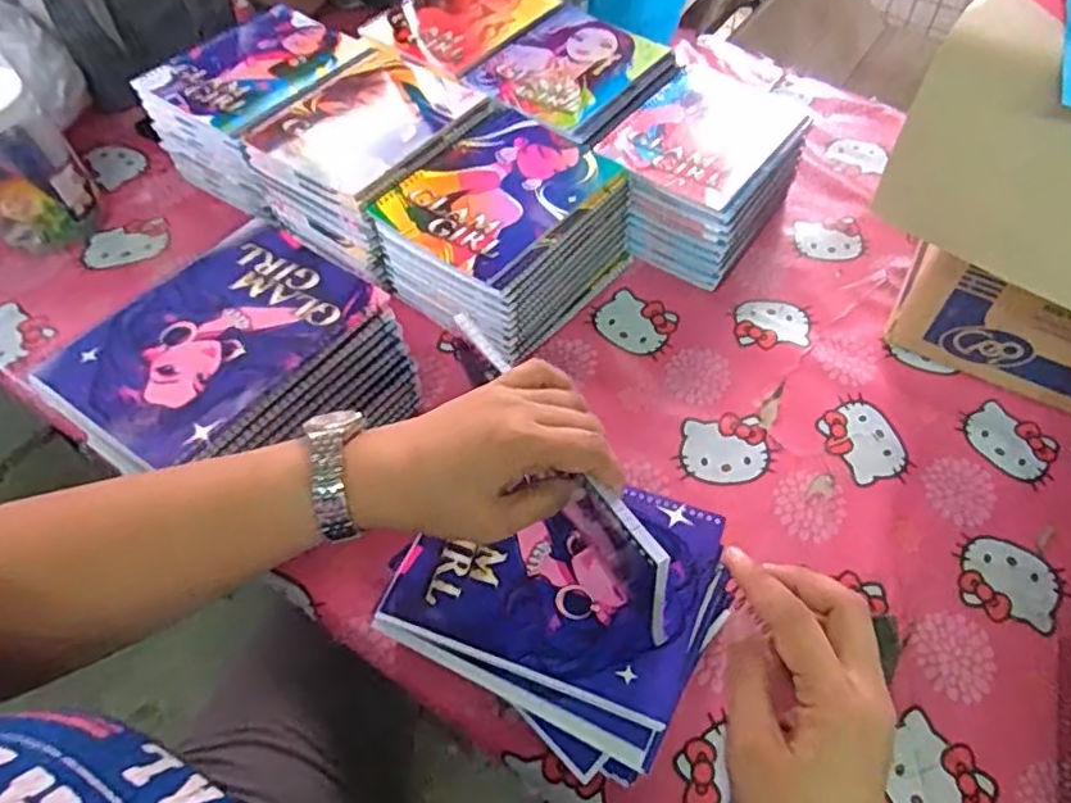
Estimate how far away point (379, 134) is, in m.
0.733
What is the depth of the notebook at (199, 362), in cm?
54.1
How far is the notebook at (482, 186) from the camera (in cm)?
67.8
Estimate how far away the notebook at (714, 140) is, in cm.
75.4
